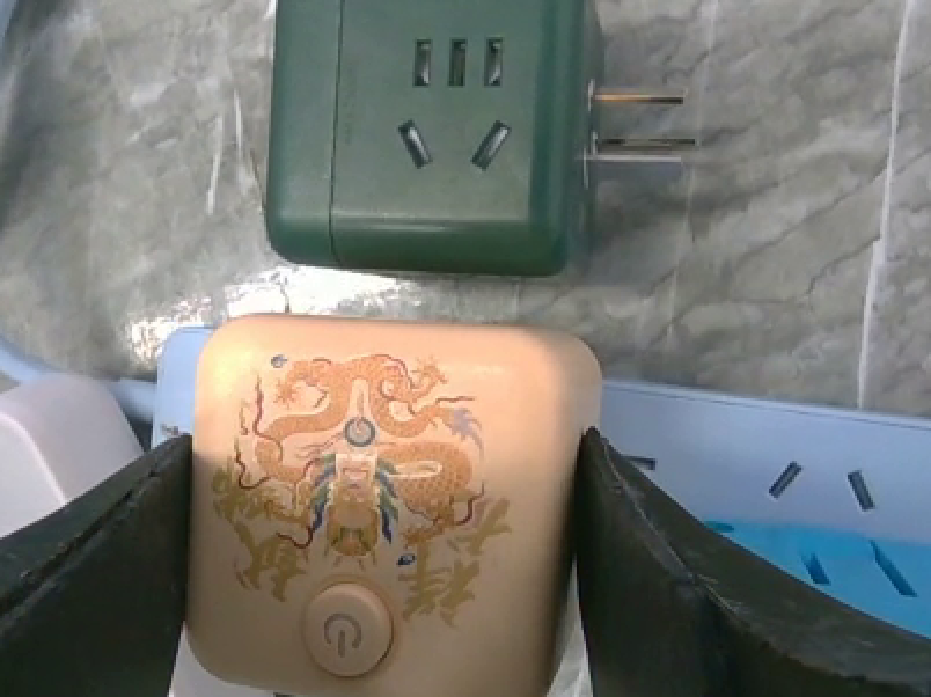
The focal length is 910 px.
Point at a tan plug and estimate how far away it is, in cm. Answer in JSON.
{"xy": [390, 478], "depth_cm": 12.8}
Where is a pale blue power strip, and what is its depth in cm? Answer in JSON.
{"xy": [816, 478], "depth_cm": 17.6}
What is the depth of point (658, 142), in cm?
20.4
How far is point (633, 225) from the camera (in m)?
0.207
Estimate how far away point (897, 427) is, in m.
0.171
